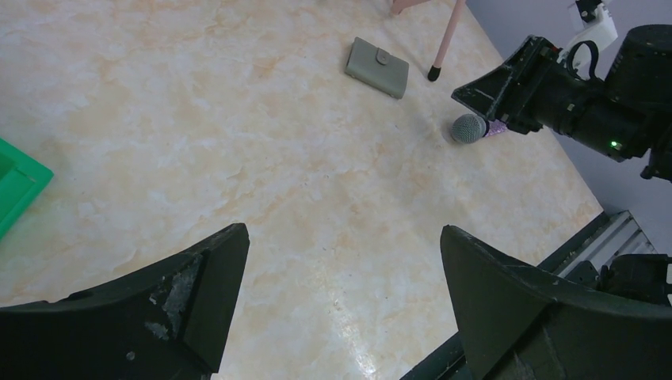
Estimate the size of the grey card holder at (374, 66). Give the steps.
Actual size ~ 10.5 cm
Edge pixels: (350, 54), (406, 82)
Size in pixels = sqrt((406 - 350)**2 + (82 - 54)**2) = 63 px
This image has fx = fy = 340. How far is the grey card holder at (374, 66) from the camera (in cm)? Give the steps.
Distance = focal length * actual size / size in pixels = 340 * 10.5 / 63 = 56.7 cm
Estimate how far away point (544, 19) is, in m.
0.703
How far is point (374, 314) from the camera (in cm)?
42.1
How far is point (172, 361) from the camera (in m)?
0.086
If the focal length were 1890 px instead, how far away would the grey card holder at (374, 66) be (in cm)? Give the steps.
Distance = focal length * actual size / size in pixels = 1890 * 10.5 / 63 = 315.0 cm
